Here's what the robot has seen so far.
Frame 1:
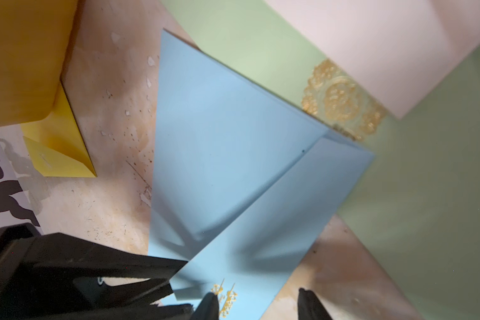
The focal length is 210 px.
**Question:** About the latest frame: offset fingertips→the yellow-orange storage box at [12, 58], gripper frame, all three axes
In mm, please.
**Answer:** 169 millimeters to the left / 93 millimeters up / 99 millimeters forward.

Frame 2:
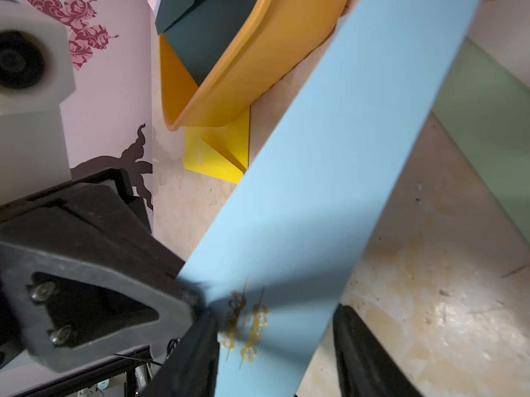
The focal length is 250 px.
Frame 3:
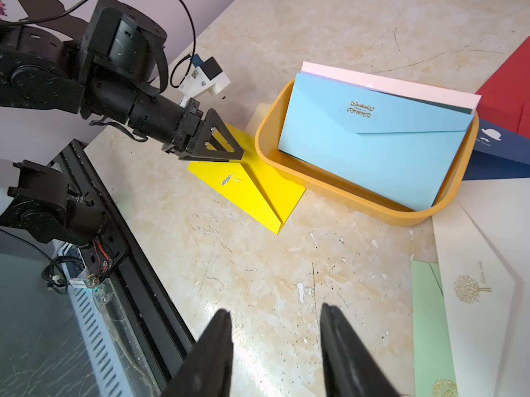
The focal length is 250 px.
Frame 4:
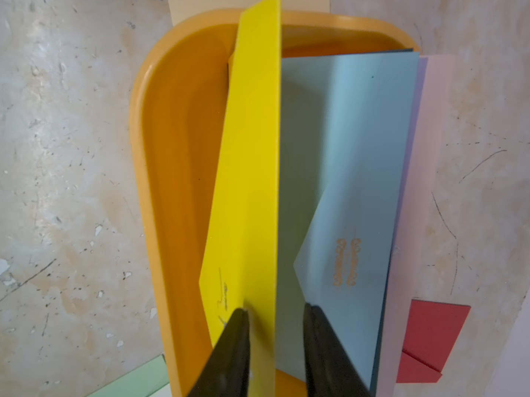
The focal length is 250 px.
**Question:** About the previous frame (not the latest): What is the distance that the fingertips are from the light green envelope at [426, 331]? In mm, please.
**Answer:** 238 millimeters.

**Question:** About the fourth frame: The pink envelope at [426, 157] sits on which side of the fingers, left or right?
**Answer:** Right.

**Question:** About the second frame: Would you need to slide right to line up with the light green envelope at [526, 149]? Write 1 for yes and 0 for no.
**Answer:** 1

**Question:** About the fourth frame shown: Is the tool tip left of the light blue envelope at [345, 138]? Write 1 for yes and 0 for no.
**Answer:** 1

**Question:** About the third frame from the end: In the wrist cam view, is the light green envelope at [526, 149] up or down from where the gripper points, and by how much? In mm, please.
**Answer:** 54 millimeters up.

